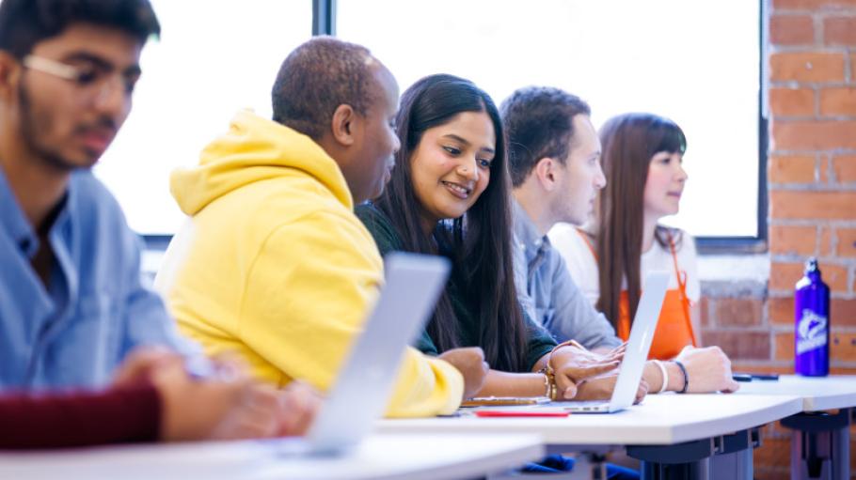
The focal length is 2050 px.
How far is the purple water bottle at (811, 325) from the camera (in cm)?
492.0
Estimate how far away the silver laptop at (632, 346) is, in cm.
371.7
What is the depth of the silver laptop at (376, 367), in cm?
215.1
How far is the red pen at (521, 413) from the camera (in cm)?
361.5
